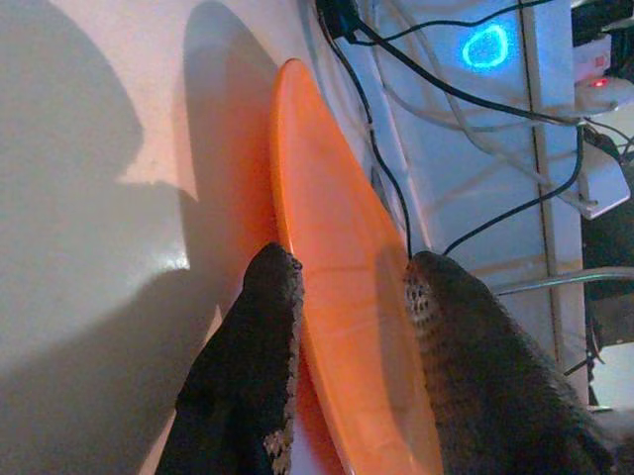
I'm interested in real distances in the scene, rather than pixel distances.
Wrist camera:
> How far does the point at 136,290 sit from the point at 245,35? No need to be exact. Answer in a sentence.
Going straight from the point at 245,35 to the point at 136,290 covers 13 centimetres.
> How far away from the viewer does the point at 143,158 sit? No need to be exact. Answer in a sentence.
Relative to the camera, the point at 143,158 sits at a depth of 9 centimetres.
> Is the point at 469,153 at less than 30 centimetres from the camera?
No
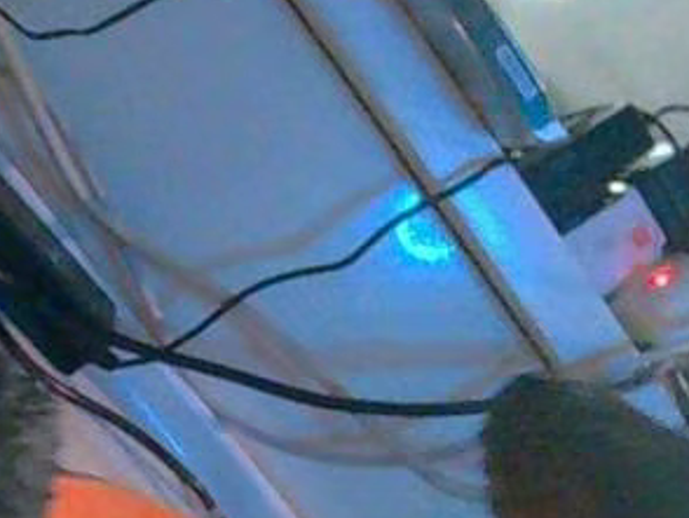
> How far does the point at 64,169 sit from the point at 481,228? No need to be exact. Answer in a sentence.
Going straight from the point at 481,228 to the point at 64,169 covers 21 centimetres.
> How far away from the viewer does the point at 411,305 sit? No need to be exact. Answer in a sentence.
Relative to the camera, the point at 411,305 sits at a depth of 50 centimetres.
> Is the point at 64,169 at less than 80 centimetres from the camera?
Yes
